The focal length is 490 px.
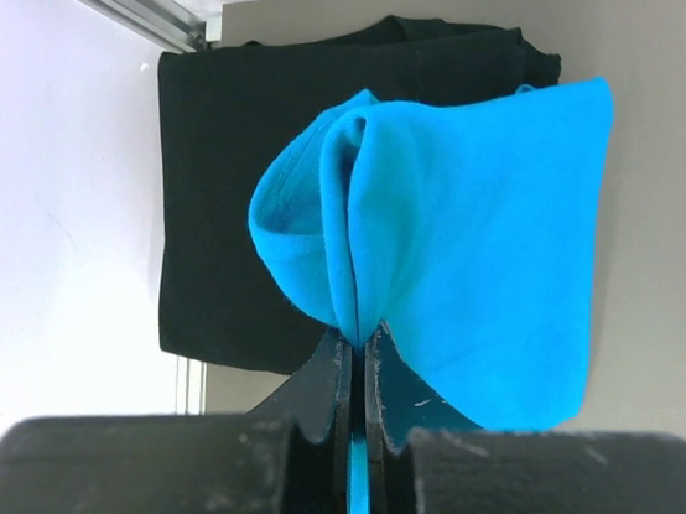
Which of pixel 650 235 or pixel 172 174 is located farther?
pixel 172 174

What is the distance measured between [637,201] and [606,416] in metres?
0.146

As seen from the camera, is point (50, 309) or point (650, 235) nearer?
point (650, 235)

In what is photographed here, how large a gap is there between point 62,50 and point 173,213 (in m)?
0.137

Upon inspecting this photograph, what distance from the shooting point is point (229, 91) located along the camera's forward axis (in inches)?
14.12

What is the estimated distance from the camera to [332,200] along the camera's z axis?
123mm

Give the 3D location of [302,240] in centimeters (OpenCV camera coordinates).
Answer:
(-1.1, -0.4, 13.1)

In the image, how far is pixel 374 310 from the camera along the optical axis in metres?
0.129

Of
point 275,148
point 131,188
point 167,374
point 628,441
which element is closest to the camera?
point 628,441

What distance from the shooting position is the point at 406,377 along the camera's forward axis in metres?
0.097

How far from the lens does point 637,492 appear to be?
0.097 feet

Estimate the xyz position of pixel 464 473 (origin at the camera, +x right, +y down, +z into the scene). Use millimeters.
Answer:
(8, 14, 31)

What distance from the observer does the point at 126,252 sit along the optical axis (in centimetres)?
41.8

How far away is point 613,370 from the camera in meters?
0.316

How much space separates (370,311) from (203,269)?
0.271 m

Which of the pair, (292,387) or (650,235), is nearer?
(292,387)

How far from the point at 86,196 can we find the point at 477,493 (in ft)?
1.345

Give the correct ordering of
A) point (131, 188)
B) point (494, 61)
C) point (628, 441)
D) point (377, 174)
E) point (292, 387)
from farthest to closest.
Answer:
point (131, 188) > point (494, 61) > point (377, 174) > point (292, 387) > point (628, 441)

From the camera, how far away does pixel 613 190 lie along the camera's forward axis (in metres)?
0.317

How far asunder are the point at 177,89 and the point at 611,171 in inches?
12.46

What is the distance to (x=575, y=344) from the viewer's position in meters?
0.292

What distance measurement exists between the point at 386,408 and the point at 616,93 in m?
0.322

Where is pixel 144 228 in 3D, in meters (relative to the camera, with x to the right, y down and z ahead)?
(-0.177, -0.025, 0.436)
